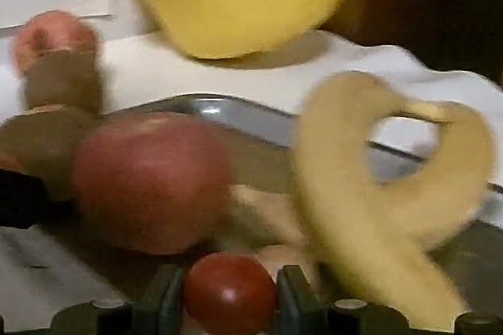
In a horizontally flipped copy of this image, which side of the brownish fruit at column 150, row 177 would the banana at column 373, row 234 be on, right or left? Left
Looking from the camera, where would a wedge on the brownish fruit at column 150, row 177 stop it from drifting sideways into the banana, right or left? Right
